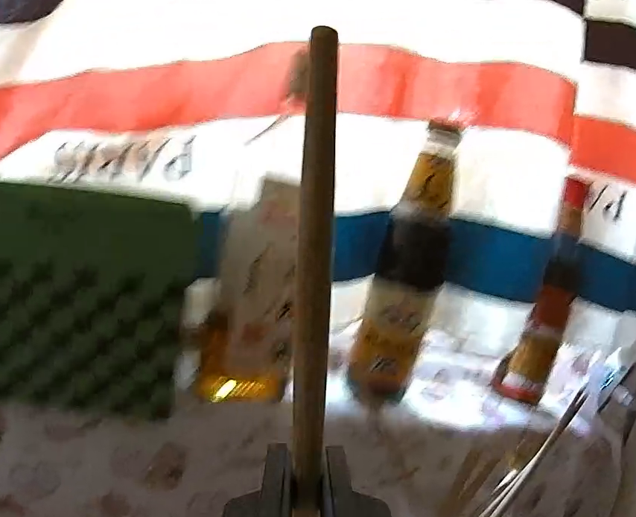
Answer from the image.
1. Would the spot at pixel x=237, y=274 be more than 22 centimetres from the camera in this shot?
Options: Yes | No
Yes
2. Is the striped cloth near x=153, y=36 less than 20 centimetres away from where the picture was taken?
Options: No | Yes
No
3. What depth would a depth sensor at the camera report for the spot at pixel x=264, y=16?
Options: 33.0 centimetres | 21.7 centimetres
33.0 centimetres
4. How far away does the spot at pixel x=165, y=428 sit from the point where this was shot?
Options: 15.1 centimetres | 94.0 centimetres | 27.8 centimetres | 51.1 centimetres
27.8 centimetres
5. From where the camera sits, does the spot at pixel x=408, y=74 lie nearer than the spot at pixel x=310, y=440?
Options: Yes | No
No
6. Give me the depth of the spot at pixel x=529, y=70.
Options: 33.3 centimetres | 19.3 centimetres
33.3 centimetres
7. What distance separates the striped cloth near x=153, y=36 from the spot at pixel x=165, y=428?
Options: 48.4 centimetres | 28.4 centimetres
28.4 centimetres
